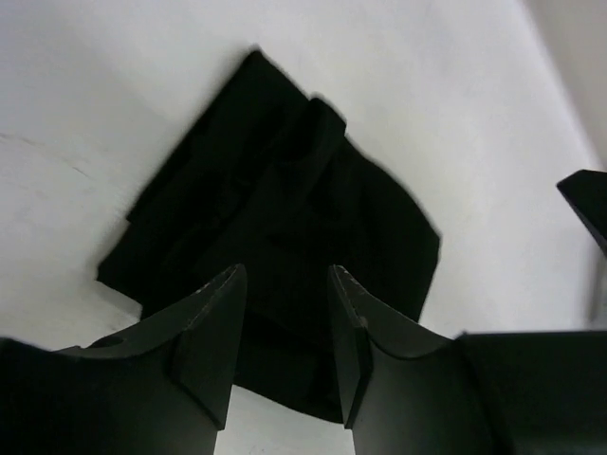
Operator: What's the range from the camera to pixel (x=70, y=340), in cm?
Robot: I'd say 16.9 centimetres.
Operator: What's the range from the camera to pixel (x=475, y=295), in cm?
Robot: I'd say 38.4 centimetres.
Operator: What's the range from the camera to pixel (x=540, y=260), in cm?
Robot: I'd say 48.3 centimetres.
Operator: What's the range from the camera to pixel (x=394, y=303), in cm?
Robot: I'd say 26.7 centimetres.
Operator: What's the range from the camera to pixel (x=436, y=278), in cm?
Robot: I'd say 34.2 centimetres.
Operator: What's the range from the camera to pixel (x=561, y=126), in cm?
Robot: I'd say 54.5 centimetres.
